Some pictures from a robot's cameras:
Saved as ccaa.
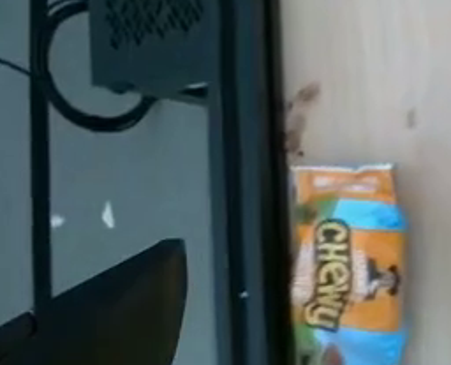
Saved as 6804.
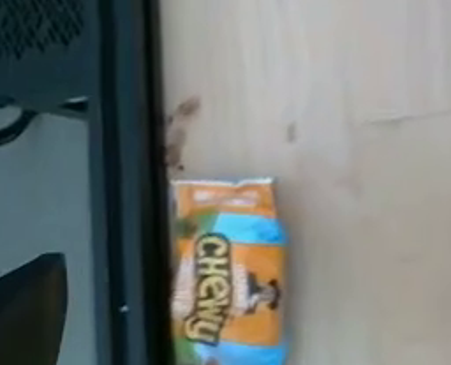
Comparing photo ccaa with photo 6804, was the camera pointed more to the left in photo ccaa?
Yes

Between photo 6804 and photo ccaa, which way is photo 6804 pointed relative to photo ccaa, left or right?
Right

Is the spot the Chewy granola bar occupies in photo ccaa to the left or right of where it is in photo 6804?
Right

